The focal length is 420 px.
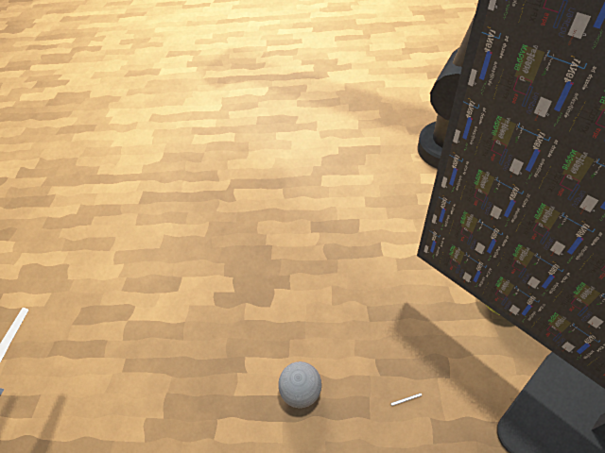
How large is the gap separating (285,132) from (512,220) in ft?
2.020

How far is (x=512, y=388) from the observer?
568 millimetres

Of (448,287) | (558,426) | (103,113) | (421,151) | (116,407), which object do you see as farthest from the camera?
(103,113)

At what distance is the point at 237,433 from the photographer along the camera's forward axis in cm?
56.1

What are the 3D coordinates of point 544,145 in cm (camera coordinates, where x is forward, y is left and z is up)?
(33.2, -19.1, 6.4)

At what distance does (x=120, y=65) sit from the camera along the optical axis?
45.79 inches

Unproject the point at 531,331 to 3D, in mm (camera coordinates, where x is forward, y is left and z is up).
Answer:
(479, -261, -120)

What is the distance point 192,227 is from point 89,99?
0.551 m

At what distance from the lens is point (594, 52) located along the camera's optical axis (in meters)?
0.268

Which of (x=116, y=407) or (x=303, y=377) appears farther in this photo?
(x=116, y=407)

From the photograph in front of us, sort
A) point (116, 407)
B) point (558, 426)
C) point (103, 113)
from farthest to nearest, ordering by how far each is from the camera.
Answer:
point (103, 113), point (116, 407), point (558, 426)

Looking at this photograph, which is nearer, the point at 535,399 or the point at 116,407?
the point at 535,399

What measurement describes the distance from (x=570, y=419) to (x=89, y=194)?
0.897 meters

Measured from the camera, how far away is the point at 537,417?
53.5cm

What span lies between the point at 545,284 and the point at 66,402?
64.1 centimetres

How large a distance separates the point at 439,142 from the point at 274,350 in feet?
1.635

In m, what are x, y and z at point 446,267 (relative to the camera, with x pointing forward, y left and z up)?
(0.528, -0.181, -0.052)

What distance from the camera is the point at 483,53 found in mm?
324

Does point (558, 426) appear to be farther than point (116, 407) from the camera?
No

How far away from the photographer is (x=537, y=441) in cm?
51.9

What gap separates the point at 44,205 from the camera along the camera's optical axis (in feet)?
2.798

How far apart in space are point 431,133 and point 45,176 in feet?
2.683

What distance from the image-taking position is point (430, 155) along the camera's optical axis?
0.812 meters
